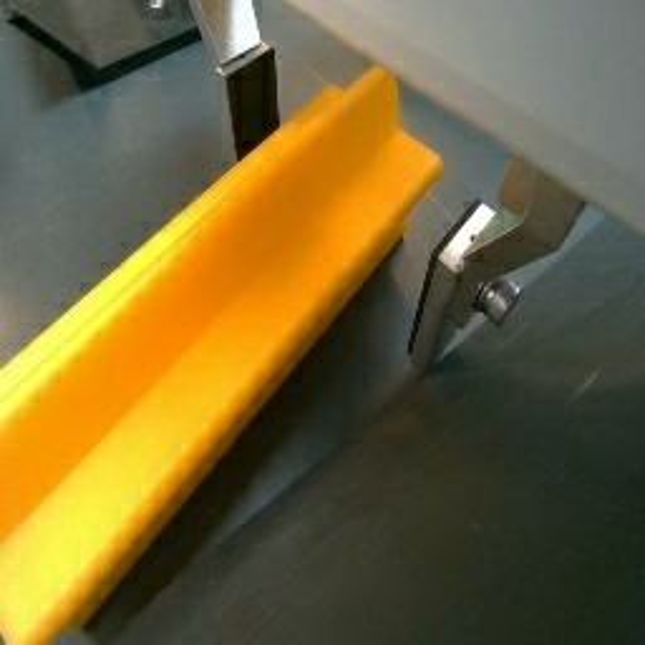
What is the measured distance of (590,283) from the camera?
121 mm

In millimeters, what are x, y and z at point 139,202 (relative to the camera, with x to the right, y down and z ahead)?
(-80, -41, 178)

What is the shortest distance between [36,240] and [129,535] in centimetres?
12.4

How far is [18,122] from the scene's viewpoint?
205 mm

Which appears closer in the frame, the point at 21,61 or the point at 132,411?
the point at 132,411

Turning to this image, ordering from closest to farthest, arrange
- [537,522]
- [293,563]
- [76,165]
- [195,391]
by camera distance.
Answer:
[537,522] → [293,563] → [195,391] → [76,165]

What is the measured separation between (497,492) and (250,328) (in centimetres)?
7.1

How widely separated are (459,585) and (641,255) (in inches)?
4.16

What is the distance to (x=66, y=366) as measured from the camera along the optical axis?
9.6cm

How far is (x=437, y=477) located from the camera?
0.086 meters

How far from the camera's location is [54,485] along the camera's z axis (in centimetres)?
9.8

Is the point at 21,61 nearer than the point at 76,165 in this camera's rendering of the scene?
No

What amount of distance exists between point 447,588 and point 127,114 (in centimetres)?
22.0

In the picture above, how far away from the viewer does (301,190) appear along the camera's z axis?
12.6cm

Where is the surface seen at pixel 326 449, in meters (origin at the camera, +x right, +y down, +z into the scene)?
(0.004, 0.031, 0.128)

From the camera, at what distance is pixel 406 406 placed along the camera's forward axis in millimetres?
117

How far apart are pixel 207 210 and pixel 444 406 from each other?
79 mm

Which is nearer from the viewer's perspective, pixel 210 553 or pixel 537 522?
pixel 537 522

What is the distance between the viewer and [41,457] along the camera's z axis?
9.6cm

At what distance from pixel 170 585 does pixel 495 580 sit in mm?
89

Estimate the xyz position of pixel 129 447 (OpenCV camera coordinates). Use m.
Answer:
(-0.049, 0.025, 0.102)

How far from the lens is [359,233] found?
128mm

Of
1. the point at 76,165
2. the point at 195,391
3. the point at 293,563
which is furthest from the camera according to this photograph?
the point at 76,165
